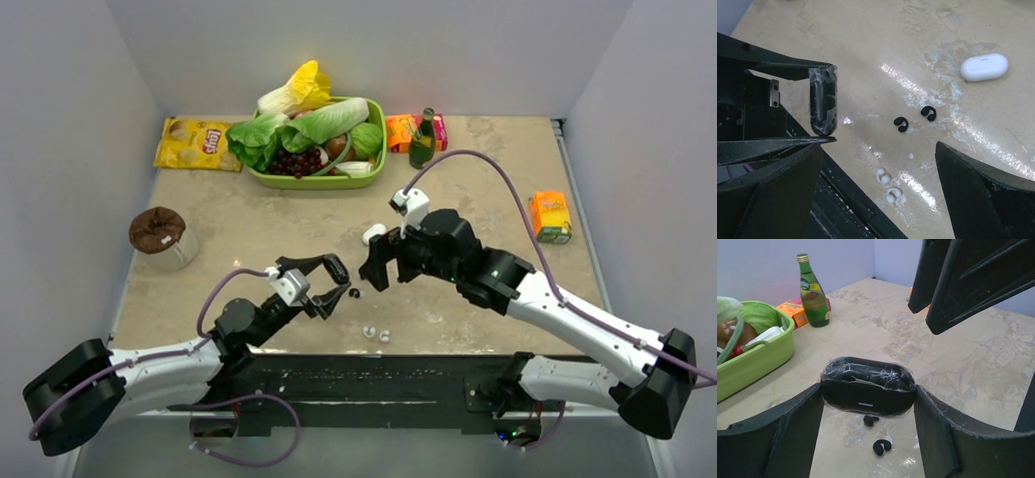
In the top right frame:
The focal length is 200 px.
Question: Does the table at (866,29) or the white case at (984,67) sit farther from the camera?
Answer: table

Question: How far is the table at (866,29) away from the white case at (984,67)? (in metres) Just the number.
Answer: 0.236

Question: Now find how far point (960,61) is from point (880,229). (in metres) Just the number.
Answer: 0.320

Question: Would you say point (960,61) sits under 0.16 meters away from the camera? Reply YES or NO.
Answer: NO

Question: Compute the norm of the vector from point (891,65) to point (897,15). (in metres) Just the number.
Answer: 0.102

